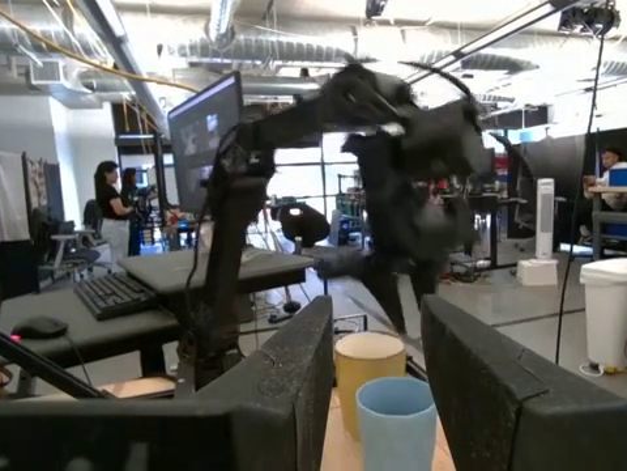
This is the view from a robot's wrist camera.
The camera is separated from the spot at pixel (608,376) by 8.1 feet.
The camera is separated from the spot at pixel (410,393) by 1.6 feet.
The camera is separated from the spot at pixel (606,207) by 12.3 feet.
